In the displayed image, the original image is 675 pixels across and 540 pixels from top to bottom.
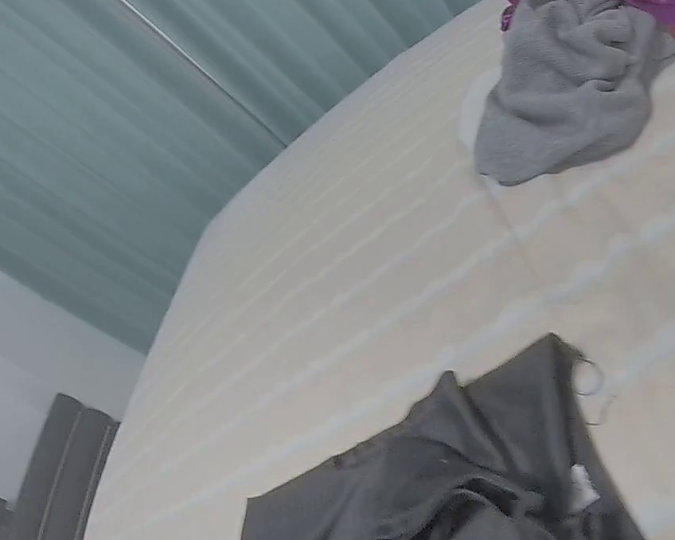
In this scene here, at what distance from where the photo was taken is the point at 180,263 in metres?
2.121

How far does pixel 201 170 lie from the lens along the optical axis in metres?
1.801

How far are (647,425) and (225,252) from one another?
3.324 ft

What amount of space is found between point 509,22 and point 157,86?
1.498 meters

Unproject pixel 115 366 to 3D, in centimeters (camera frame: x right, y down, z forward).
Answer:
(-137.6, 51.4, 241.4)

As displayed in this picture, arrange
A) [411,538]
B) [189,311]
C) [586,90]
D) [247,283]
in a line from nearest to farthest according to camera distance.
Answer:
[411,538], [586,90], [247,283], [189,311]

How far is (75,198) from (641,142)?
2.213m

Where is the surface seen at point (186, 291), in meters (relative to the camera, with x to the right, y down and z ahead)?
(-0.423, 0.048, 1.175)

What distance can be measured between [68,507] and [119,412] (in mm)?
616

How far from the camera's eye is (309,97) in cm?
158.2

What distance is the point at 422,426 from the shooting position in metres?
0.242

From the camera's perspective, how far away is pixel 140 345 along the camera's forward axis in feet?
8.309

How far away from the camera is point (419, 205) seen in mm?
459

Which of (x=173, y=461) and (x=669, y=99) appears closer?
(x=669, y=99)

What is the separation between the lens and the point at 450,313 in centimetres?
30.9

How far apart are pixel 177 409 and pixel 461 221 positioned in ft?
1.771

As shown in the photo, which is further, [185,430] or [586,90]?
[185,430]

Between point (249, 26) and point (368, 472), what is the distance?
158.5 cm

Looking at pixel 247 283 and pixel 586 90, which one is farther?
pixel 247 283

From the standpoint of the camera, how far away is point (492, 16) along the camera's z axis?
832mm

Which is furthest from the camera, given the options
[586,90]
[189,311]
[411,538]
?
[189,311]

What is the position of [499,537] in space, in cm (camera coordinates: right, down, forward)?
(7.4, 12.5, 15.7)

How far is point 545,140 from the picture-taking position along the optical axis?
12.28 inches
